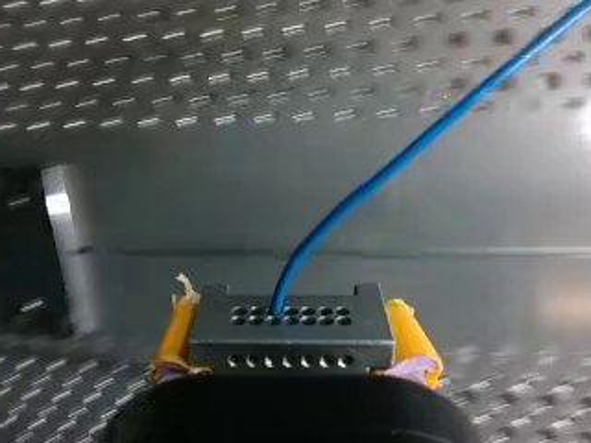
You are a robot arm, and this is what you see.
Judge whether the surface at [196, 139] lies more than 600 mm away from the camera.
no
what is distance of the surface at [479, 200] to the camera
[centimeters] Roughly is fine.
The camera sees the surface at [479, 200] at a depth of 27 cm.
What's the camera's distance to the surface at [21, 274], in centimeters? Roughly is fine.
Along the camera's viewing axis, the surface at [21, 274] is 31 cm out.
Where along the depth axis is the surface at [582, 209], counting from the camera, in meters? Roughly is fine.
The depth of the surface at [582, 209] is 0.26 m.
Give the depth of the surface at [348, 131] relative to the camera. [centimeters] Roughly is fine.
In this image, the depth of the surface at [348, 131] is roughly 27 cm.
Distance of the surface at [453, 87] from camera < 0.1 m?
no
